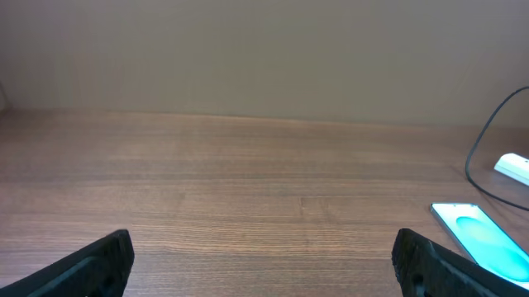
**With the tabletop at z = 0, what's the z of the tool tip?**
The tips are 17.6cm up.

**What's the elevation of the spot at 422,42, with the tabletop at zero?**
It's 18.8cm up.

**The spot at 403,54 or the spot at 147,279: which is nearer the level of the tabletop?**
The spot at 147,279 is lower.

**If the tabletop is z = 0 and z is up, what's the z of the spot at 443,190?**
Its height is 0.0cm.

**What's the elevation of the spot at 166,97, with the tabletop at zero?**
Its height is 3.7cm.

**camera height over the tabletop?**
It's 25.2cm up.

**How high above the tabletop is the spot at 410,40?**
It's 19.1cm up.

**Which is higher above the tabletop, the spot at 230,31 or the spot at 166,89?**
It's the spot at 230,31.

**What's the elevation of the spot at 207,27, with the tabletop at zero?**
Its height is 19.1cm.

